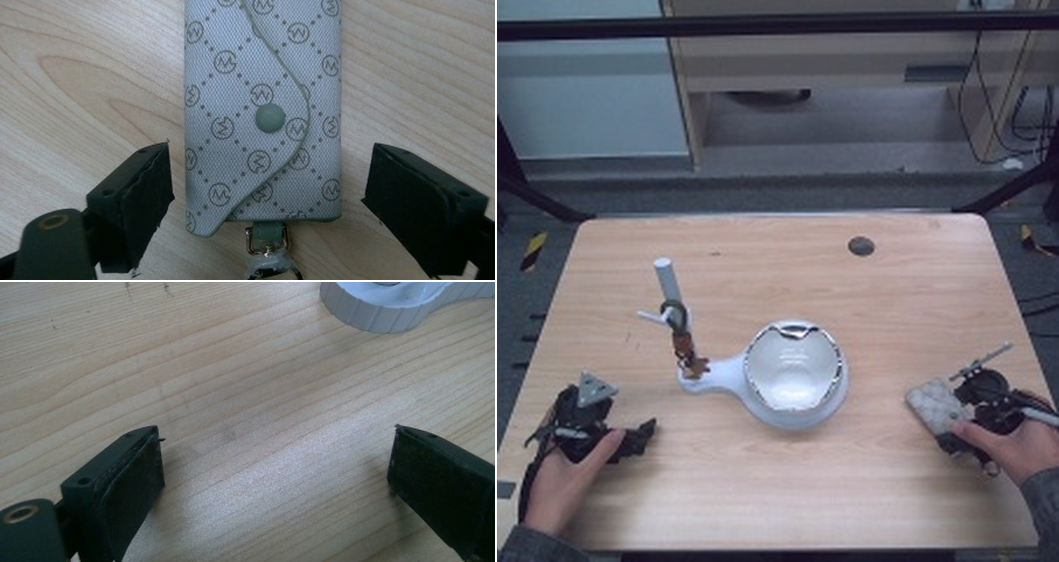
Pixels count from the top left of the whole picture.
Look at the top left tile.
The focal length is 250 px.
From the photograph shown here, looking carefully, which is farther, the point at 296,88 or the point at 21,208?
the point at 21,208

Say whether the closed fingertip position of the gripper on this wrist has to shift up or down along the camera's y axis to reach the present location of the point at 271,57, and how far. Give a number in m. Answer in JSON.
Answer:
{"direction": "up", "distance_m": 0.039}

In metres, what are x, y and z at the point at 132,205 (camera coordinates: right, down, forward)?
(-0.029, 0.017, 0.065)

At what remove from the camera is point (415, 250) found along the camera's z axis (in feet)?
0.229

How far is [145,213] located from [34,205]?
0.087m

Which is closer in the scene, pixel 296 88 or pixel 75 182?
pixel 296 88

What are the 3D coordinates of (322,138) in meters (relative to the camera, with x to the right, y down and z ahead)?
(0.031, -0.001, 0.103)

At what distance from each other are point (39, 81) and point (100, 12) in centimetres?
4.4

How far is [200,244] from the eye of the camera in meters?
0.118

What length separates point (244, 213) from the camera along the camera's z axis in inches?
4.08

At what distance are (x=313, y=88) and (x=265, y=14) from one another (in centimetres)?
3.6

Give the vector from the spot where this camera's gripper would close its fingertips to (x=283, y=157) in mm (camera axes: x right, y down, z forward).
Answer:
(5, 0, -13)

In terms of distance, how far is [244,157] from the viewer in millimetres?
100

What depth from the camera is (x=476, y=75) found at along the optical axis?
0.386 ft

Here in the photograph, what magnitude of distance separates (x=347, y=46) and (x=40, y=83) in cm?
14.6

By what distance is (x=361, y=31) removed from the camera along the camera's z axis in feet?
0.386

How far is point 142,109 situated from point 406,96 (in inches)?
4.87

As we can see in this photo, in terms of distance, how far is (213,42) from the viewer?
10.0 centimetres

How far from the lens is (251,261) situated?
11.1 cm

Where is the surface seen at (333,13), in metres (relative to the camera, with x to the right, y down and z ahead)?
(0.036, -0.053, 0.106)

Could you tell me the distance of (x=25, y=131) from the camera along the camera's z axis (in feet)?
0.392

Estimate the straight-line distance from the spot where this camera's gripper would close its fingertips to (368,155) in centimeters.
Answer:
4.8

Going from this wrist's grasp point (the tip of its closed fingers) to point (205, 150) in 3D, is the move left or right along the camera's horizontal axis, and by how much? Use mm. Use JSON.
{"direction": "left", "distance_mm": 26}
